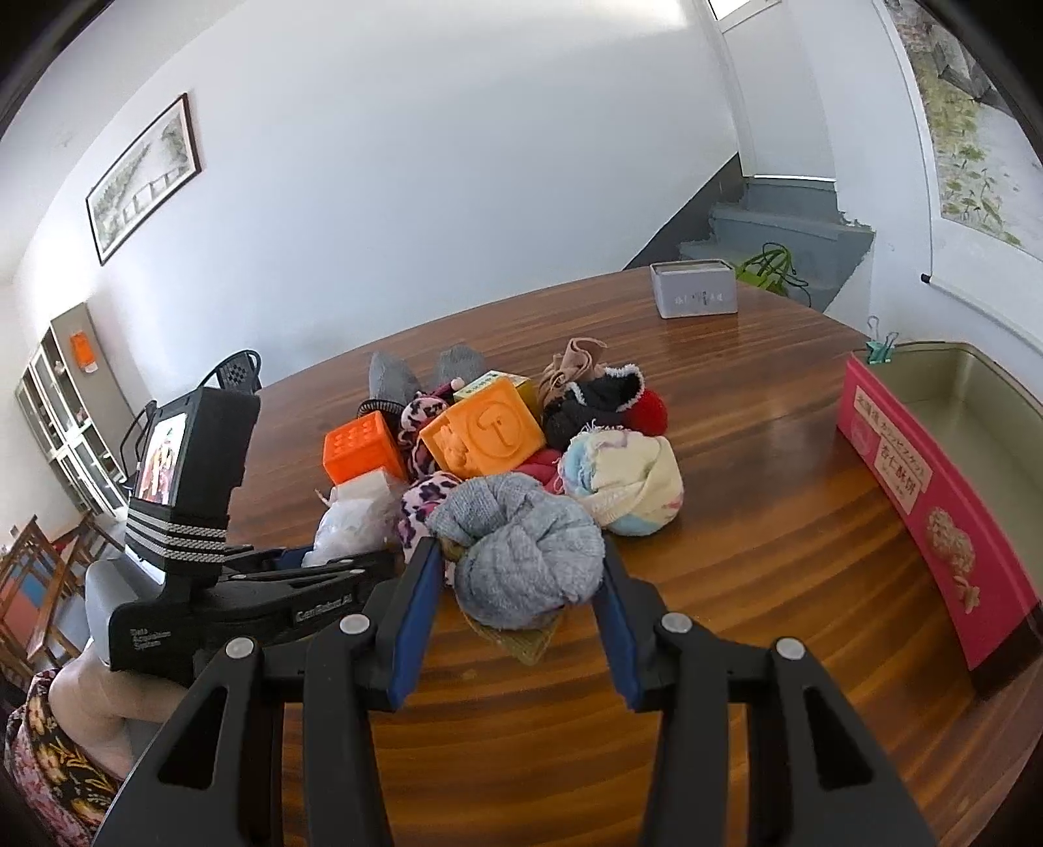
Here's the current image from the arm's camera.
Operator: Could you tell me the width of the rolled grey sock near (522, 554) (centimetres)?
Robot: 3.9 centimetres
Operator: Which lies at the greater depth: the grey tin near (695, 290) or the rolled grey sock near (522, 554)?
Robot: the grey tin
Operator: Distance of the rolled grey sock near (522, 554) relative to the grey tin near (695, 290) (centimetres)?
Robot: 45.9 centimetres
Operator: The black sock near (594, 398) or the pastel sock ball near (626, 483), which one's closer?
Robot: the pastel sock ball
